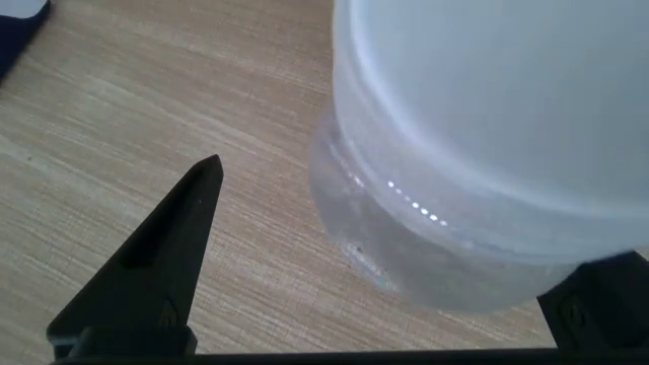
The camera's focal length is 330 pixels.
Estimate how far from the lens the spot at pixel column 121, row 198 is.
0.240 m
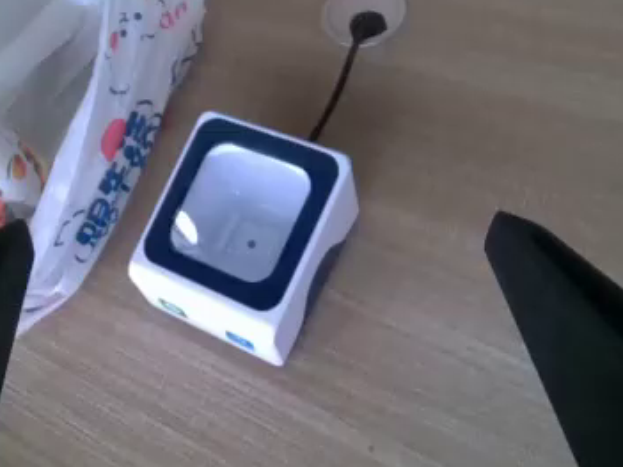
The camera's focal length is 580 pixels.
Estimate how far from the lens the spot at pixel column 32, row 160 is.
0.379 m
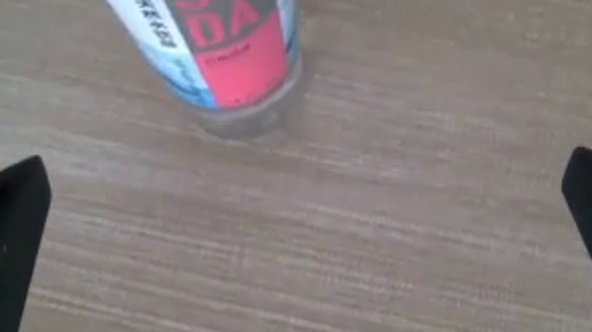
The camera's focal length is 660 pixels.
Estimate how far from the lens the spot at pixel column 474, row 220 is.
0.295 m
